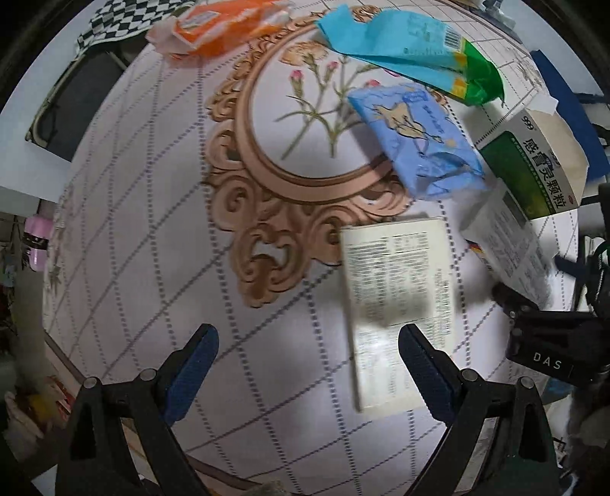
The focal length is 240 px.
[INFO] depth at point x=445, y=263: 16.7 centimeters
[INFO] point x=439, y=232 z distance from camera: 16.8 centimeters
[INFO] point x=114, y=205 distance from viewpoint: 17.8 centimeters
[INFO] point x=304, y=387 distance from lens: 16.3 centimeters
